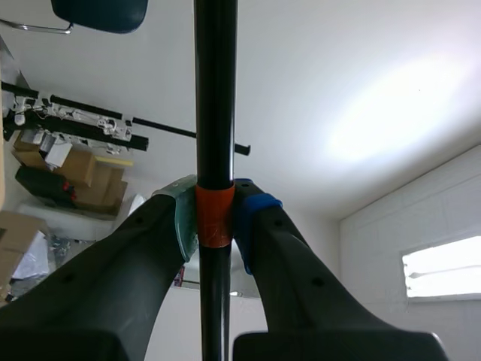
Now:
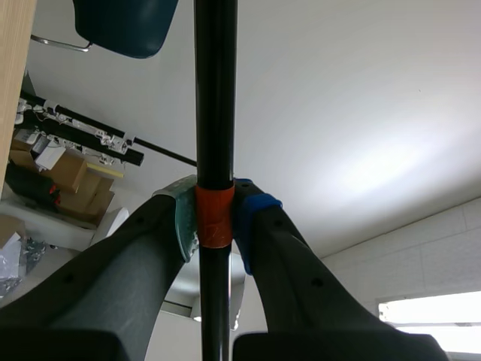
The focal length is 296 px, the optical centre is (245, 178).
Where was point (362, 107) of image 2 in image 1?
[364, 54]
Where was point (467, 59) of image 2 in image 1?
out of view
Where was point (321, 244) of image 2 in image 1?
[338, 206]
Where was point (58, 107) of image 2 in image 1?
[53, 97]
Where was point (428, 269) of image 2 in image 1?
[450, 215]
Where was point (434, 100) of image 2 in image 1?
[440, 34]
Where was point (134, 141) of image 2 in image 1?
[133, 121]
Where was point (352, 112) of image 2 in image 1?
[354, 62]
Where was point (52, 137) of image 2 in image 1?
[57, 134]
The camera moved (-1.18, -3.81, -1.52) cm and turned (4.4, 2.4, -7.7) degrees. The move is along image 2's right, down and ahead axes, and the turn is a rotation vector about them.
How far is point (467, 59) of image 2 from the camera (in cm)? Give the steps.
In image 1: out of view, so can't triangulate
Depth by eye ≈ 96.2 cm
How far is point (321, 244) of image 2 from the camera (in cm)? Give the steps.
In image 1: (338, 206)
Lens distortion: small
Without the rotation = (338, 206) rotated by (-4.4, -2.4, 7.7) degrees = (319, 240)
Shift in y = 240 - 244 = -4 px, too small to triangulate
Depth by eye ≈ 230.1 cm
